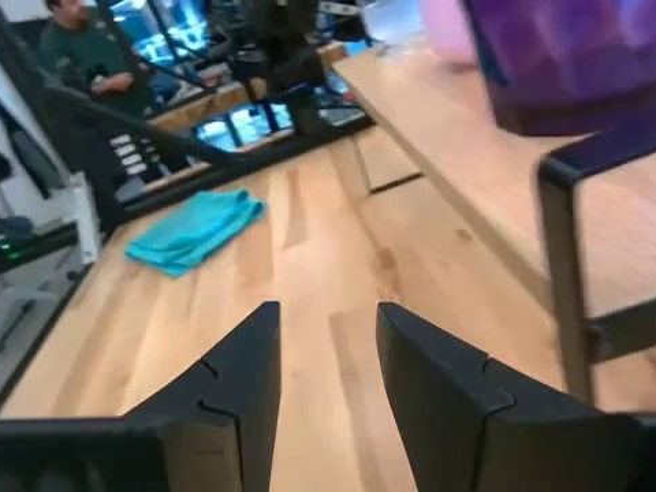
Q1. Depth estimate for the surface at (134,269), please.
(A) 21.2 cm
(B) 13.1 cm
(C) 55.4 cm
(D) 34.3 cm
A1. C

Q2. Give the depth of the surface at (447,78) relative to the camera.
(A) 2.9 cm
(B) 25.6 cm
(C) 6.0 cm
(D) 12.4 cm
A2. B

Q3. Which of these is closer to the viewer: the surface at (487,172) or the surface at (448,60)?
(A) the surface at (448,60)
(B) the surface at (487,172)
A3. B

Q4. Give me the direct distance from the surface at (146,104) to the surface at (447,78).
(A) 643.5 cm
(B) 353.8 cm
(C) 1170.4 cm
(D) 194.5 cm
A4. D

